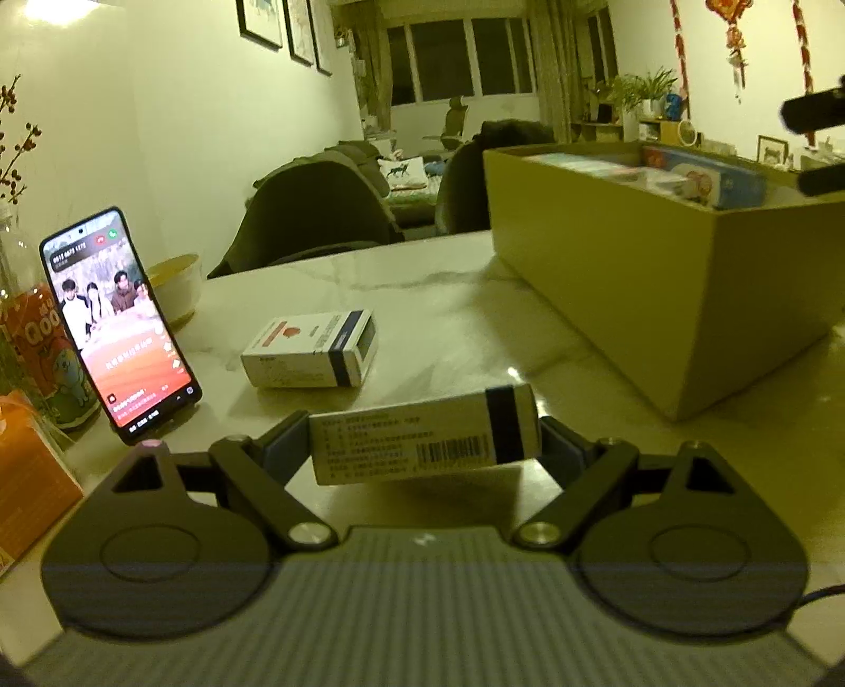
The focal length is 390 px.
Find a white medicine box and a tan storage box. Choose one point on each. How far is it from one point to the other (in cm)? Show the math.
White medicine box: at (423, 439), depth ≈ 13.1 cm
Tan storage box: at (660, 286), depth ≈ 16.2 cm
Offset across the image ≈ 12.7 cm
Depth offset = 16.2 - 13.1 = 3.1 cm
Straight-line distance = sqrt(offset across the image^2 + depth offset^2) = sqrt(12.7^2 + 3.1^2) = 13.1 cm
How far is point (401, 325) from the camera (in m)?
0.314
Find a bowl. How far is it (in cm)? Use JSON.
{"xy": [177, 286], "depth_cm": 36.1}
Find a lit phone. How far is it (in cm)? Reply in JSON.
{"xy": [119, 323], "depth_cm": 21.2}
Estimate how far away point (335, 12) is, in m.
2.936
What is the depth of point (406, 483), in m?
0.178
